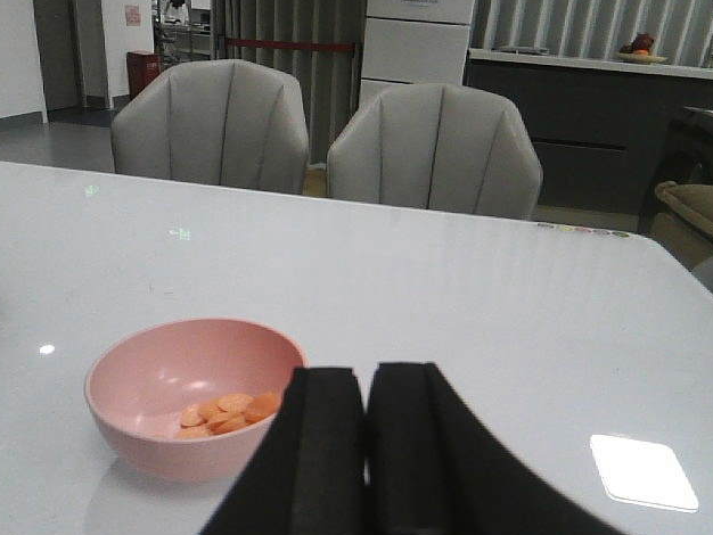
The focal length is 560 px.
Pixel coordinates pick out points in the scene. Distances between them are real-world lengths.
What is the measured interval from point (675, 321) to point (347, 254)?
14.67 inches

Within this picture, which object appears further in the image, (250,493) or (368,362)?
(368,362)

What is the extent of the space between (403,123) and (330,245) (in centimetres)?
68.5

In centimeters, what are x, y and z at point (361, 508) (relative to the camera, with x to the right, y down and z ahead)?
(0.1, 3.4, 8.1)

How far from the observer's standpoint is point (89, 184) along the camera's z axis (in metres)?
0.888

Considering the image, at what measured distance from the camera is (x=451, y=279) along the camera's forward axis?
661 mm

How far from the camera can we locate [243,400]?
397 millimetres

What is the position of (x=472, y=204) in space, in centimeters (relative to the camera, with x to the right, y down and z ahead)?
(27.0, -14.8, 130.8)

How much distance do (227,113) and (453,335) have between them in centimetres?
108.4

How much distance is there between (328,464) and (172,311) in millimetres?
487

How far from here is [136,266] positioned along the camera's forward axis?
0.627m

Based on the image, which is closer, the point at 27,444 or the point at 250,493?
the point at 250,493

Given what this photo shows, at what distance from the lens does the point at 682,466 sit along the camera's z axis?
40.0cm

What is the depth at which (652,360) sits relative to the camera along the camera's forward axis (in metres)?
0.528

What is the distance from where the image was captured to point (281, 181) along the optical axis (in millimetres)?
1334

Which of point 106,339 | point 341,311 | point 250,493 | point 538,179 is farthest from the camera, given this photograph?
point 538,179

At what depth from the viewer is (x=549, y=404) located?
0.452m

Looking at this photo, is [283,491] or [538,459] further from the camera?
[538,459]

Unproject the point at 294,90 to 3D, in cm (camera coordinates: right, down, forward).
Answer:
(-15.4, -43.8, 137.9)

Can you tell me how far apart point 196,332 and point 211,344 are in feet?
0.045

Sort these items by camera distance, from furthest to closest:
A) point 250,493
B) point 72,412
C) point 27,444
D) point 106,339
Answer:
point 106,339
point 72,412
point 27,444
point 250,493

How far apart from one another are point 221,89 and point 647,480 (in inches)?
51.57

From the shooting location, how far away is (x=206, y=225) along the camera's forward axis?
0.761 metres
